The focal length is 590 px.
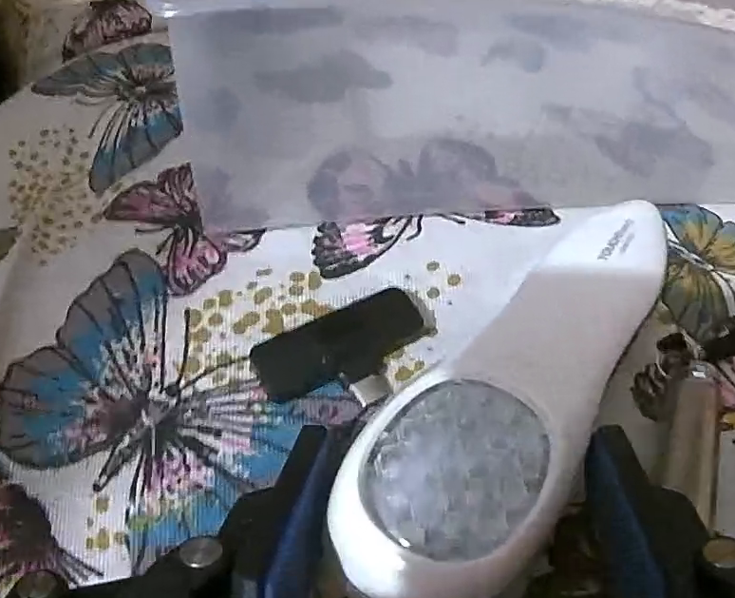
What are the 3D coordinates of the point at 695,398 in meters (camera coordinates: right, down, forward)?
(0.077, 0.024, 0.121)

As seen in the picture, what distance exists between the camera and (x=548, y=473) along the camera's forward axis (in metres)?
0.100

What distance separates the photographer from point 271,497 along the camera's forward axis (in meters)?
0.095

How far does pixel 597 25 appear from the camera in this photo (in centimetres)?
13.4

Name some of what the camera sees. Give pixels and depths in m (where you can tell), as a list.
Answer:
- black stick [335,345]: 0.145 m
- clear plastic box [502,98]
- metal tube [687,431]: 0.116 m
- butterfly cloth [103,345]: 0.142 m

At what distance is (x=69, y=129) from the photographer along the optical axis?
20.0 centimetres

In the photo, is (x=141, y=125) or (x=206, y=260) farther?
(x=141, y=125)

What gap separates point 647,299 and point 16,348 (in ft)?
0.559

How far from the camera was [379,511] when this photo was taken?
0.311 ft

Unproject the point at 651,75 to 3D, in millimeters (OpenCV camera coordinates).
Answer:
(82, -67, 149)

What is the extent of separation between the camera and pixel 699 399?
0.395 ft

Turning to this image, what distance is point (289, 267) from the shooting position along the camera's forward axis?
0.162 m

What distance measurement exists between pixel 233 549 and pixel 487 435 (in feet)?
0.166

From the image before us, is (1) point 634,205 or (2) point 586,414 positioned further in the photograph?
(1) point 634,205

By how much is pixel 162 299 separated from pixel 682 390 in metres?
0.136

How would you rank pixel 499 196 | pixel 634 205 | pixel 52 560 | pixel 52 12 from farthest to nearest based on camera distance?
pixel 52 12 > pixel 499 196 > pixel 634 205 > pixel 52 560

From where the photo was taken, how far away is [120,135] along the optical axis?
198 mm

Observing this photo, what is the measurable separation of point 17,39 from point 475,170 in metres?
0.242
